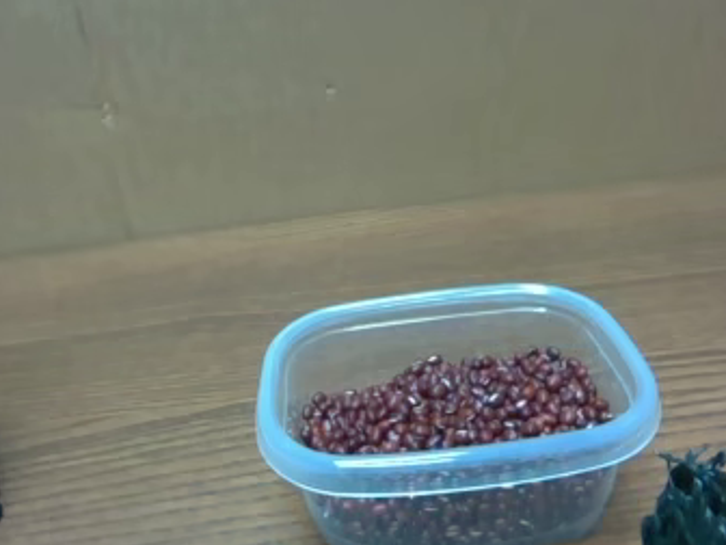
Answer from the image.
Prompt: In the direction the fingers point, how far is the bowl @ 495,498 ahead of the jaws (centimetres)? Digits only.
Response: 12.9

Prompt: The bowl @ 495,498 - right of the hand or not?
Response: Yes

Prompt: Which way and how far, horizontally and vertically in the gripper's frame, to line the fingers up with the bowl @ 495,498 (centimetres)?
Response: right by 6.5, down by 12.5

